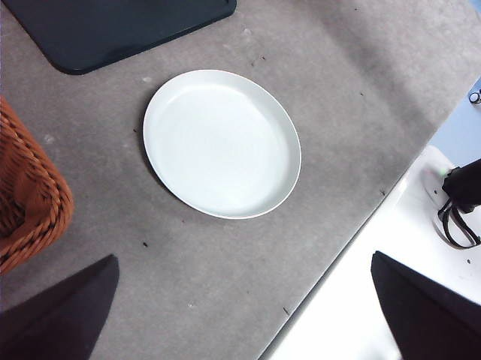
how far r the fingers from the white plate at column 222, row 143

28.7 centimetres.

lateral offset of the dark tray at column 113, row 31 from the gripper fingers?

Left: 15.3 centimetres.

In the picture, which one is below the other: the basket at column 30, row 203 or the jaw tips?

The jaw tips.

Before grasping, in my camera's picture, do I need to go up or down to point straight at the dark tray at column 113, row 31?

Up.

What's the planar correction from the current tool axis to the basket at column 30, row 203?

Left: 17.3 centimetres, then down: 4.2 centimetres.

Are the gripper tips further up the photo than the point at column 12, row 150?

No.

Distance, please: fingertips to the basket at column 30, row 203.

22.9 centimetres.

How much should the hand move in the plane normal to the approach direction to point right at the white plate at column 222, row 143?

Left: 2.9 centimetres, then down: 2.8 centimetres.

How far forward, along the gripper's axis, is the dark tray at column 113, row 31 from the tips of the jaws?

32.6 centimetres.

